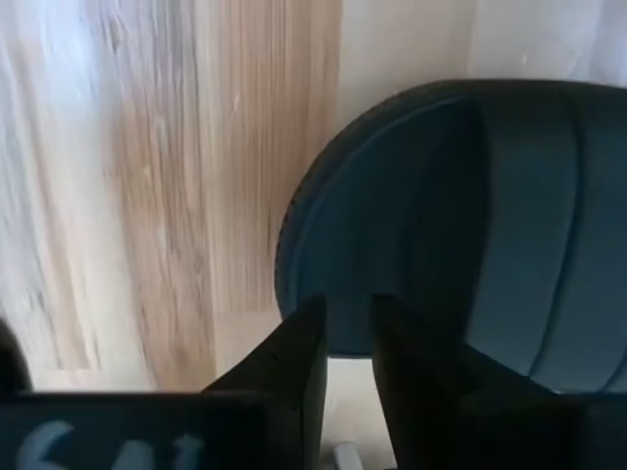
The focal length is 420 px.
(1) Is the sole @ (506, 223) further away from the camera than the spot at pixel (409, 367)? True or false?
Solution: true
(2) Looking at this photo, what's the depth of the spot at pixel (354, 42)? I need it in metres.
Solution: about 0.136 metres
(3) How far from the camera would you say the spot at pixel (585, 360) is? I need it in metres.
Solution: about 0.127 metres
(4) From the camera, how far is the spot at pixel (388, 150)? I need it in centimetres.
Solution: about 12.7 centimetres
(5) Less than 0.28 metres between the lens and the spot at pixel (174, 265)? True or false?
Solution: true
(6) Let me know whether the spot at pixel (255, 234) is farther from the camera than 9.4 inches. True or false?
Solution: false
